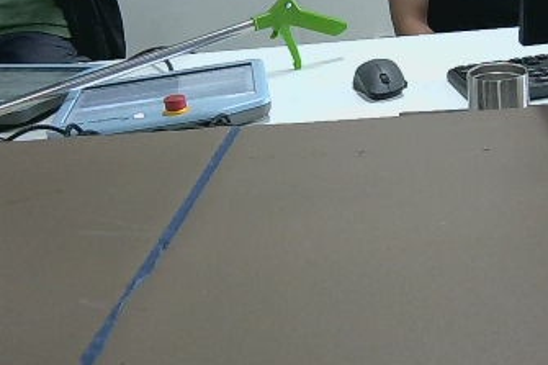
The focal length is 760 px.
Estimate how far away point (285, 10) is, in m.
1.18
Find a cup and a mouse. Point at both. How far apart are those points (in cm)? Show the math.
Cup: at (496, 84), depth ≈ 70.5 cm
Mouse: at (380, 79), depth ≈ 105.9 cm
Difference in the image plane ≈ 8.9 cm
Depth difference = 105.9 - 70.5 = 35.4 cm
Total distance = √(difference in the image plane² + depth difference²) = √(8.9² + 35.4²) = 36.5 cm
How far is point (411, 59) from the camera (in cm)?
120.8
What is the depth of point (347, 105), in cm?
103.9
